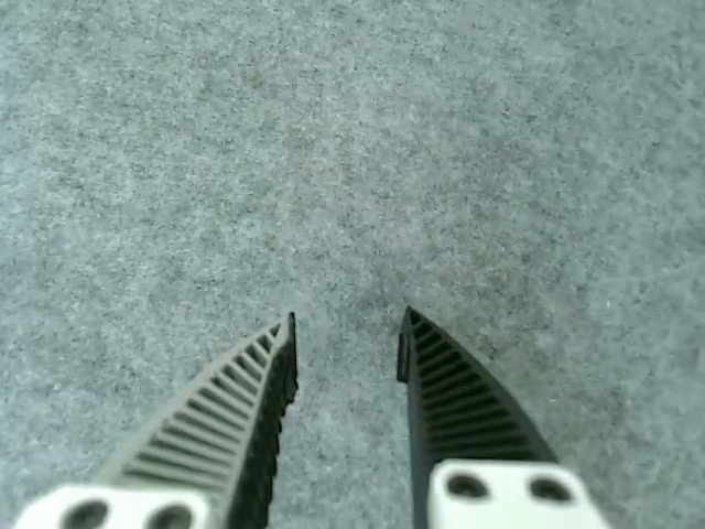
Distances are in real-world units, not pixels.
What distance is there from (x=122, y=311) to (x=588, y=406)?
18.6 centimetres

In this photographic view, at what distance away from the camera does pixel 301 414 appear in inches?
7.24

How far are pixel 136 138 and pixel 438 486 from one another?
17.1 centimetres

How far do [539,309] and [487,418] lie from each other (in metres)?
0.125

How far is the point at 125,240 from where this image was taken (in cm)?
18.5

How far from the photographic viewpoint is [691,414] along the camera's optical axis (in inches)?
8.34

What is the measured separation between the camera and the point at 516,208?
8.08 inches

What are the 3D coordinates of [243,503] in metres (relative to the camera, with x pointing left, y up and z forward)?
(0.016, -0.039, 0.081)

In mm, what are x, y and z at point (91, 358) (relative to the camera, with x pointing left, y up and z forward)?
(88, -35, 178)

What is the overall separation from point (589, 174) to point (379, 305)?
106 mm

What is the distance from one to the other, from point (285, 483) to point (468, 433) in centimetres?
11.0

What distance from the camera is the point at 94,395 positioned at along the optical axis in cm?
17.6

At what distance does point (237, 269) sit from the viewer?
0.617ft

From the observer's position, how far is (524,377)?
7.97 inches

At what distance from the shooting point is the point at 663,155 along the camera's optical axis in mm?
216

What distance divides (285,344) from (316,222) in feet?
0.270

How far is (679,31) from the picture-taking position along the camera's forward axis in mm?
227

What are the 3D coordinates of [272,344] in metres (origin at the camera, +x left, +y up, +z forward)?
(0.016, -0.020, 0.118)
